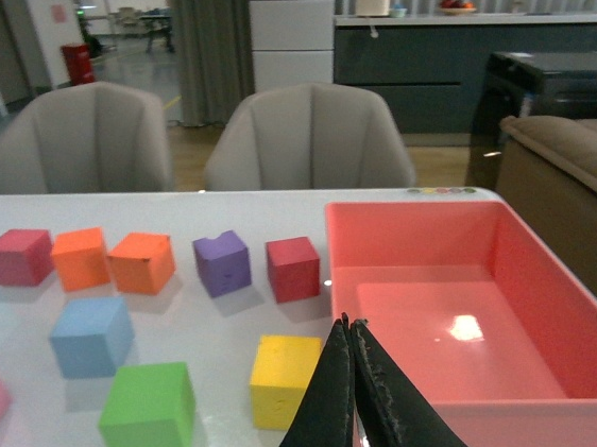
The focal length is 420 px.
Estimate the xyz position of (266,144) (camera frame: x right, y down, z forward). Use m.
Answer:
(-0.079, -0.191, 1.033)

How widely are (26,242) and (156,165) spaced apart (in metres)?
0.446

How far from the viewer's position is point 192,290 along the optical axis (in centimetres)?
58.2

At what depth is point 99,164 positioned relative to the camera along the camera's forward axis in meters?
1.098

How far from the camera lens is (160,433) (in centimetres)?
34.0

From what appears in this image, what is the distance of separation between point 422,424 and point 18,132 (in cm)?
122.4

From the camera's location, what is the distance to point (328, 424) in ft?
0.218

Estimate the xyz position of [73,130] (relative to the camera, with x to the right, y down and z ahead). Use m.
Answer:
(-0.571, -0.237, 1.072)

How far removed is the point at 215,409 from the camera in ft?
1.352

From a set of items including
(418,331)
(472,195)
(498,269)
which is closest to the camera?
(418,331)

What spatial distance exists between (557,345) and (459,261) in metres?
0.195

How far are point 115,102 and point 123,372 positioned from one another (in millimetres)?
858

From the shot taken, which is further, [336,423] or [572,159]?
[572,159]

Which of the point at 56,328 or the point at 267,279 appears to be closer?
the point at 56,328

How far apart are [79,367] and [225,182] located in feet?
1.939

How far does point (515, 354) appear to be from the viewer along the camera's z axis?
1.521 ft

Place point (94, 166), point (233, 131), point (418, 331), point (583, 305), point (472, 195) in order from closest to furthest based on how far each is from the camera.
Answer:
point (583, 305), point (418, 331), point (472, 195), point (233, 131), point (94, 166)

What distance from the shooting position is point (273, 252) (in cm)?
54.8

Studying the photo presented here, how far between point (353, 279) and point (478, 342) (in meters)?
0.181

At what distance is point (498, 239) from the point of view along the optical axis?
0.574 m

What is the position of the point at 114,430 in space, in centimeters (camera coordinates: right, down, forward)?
(-14.8, 16.6, 33.2)

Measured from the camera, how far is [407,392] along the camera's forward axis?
0.073 metres

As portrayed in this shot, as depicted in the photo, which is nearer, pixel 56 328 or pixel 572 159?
pixel 56 328
